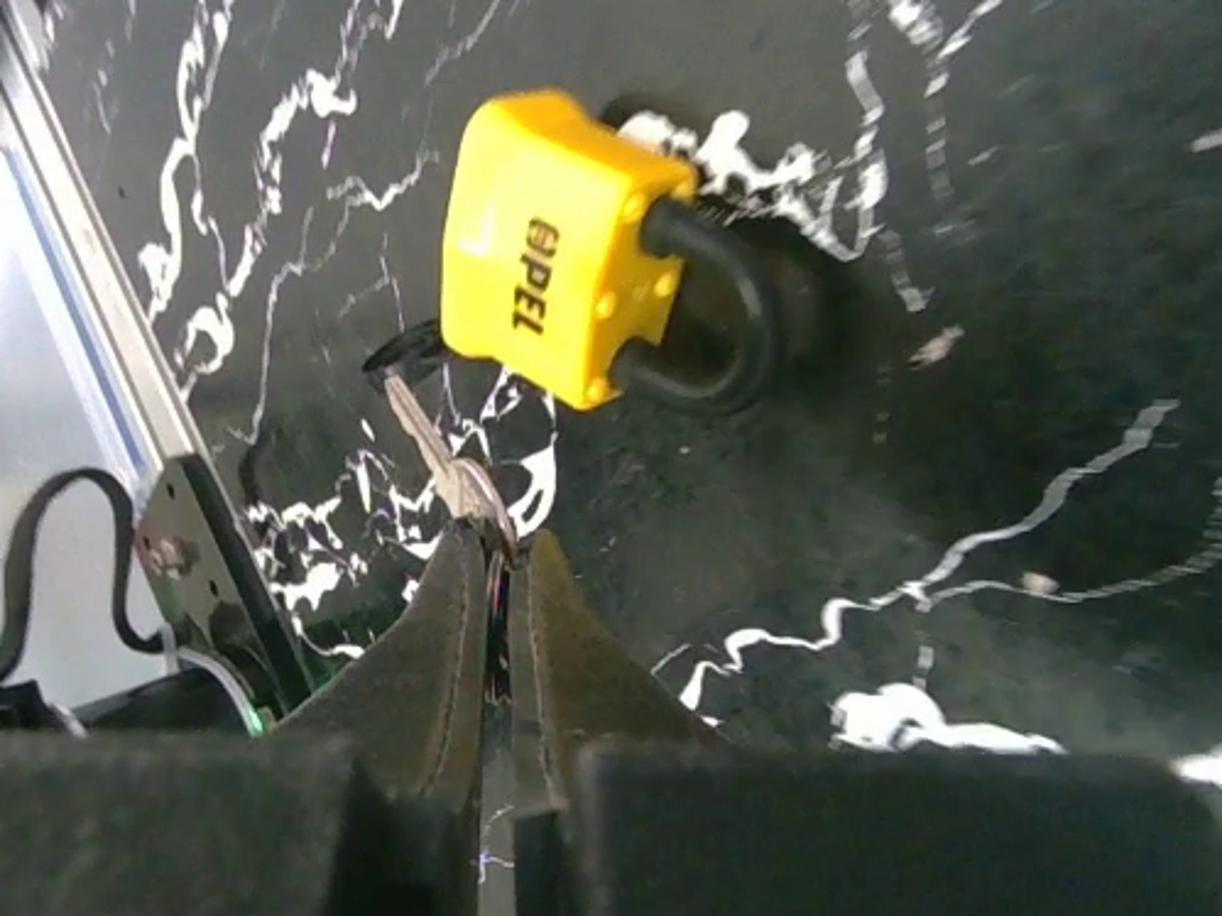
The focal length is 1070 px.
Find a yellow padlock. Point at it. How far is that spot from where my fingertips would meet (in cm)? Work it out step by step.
Where the fingertips would meet: at (460, 538), depth ≈ 14.9 cm
Yellow padlock: at (576, 224), depth ≈ 17.3 cm
Forward = object depth - fingertip depth = 17.3 - 14.9 = 2.4 cm
Right of the fingertips ≈ 1.8 cm
Down from the fingertips ≈ -4.8 cm
Straight-line distance = √(forward² + right² + down²) = √(2.4² + 1.8² + (-4.8)²) = 5.7 cm
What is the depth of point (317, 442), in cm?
30.4
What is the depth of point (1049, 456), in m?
0.15
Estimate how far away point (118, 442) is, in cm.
42.8
